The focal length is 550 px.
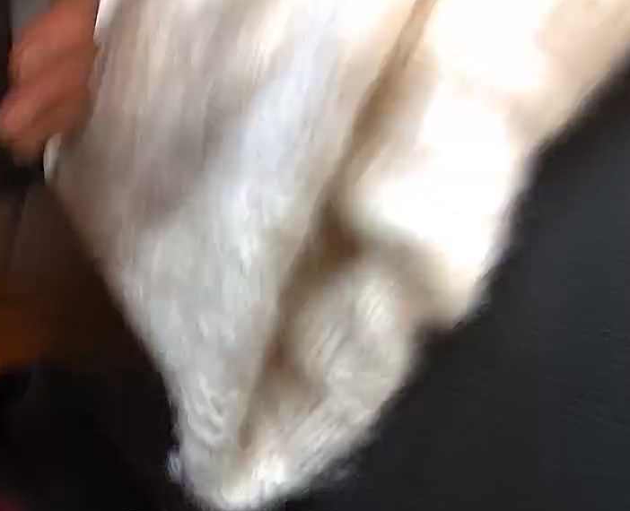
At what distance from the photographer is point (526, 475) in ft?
0.376

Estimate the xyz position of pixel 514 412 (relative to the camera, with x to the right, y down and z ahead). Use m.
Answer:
(0.048, 0.035, 0.121)

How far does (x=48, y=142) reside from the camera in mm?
179

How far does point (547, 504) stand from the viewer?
108mm

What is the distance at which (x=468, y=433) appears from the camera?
12.9cm

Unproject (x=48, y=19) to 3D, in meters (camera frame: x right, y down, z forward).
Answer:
(-0.076, -0.077, 0.146)

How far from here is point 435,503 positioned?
129 millimetres

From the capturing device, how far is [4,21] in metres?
0.145

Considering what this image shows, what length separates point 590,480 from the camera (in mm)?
103

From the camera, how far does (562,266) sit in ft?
0.400

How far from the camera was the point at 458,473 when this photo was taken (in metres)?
0.127
